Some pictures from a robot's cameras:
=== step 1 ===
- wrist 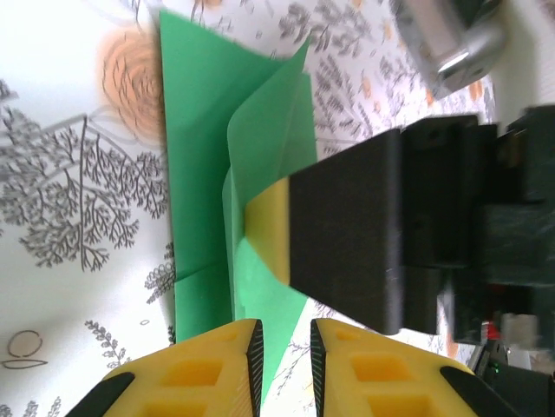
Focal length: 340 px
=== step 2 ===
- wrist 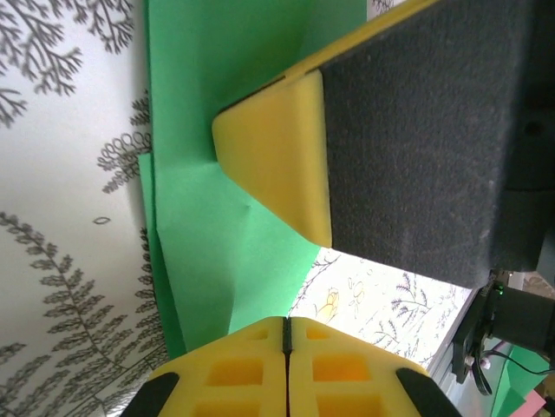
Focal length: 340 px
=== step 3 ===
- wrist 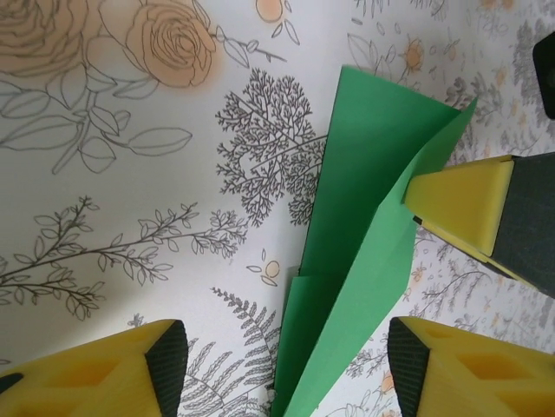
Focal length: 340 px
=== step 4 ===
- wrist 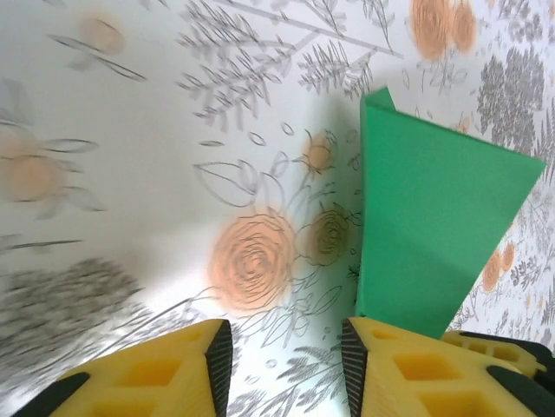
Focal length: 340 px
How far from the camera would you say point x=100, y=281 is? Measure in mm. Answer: 98 mm
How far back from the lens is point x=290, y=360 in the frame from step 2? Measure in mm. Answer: 68 mm
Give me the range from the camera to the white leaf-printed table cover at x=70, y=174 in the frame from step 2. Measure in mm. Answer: 69 mm
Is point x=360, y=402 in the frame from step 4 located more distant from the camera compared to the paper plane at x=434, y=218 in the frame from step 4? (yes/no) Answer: no
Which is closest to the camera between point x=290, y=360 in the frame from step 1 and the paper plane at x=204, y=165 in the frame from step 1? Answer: the paper plane at x=204, y=165 in the frame from step 1
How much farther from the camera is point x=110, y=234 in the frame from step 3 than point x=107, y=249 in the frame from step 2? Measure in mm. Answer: 23 mm
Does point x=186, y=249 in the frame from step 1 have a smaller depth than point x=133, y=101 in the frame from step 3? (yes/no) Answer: no
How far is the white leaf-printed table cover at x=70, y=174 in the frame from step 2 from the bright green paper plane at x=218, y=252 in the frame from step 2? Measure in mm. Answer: 44 mm
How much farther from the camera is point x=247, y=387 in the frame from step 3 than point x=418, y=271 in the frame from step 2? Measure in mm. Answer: 71 mm
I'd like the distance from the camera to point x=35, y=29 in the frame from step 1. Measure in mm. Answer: 97 mm
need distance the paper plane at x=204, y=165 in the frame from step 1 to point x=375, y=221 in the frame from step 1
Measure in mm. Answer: 74 mm
